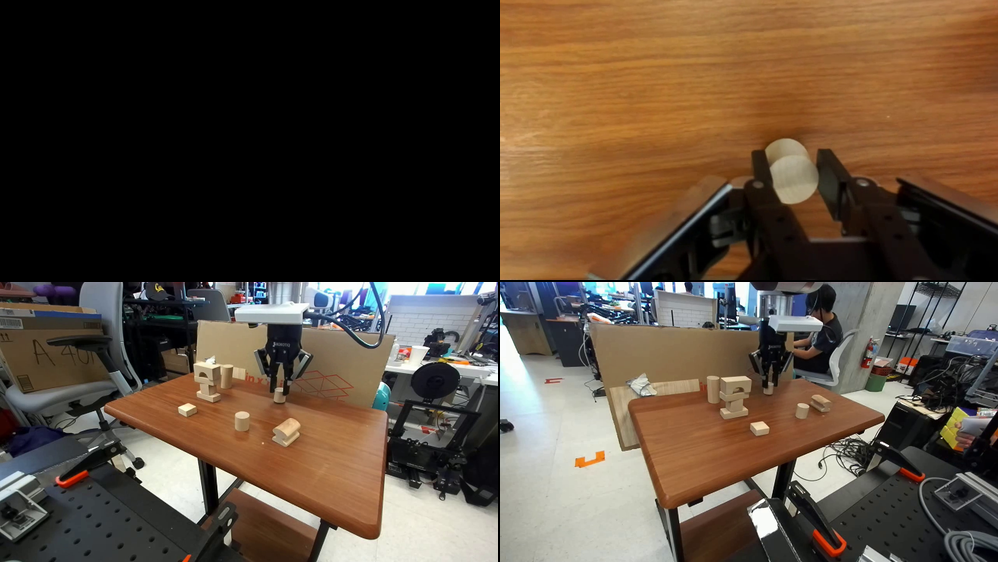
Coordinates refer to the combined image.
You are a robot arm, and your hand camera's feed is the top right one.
camera-to-circular block at (x=794, y=178) distance: 16.5 cm
distance camera to the surface at (x=882, y=23): 17.9 cm
depth reading for the surface at (x=842, y=77): 18.8 cm
depth gap the surface at (x=709, y=22) vs the surface at (x=688, y=221): 7.8 cm
measured depth of the surface at (x=980, y=122): 19.5 cm
the surface at (x=691, y=144) distance from viewpoint: 20.3 cm
true distance the surface at (x=691, y=144) to the circular block at (x=794, y=178): 7.5 cm
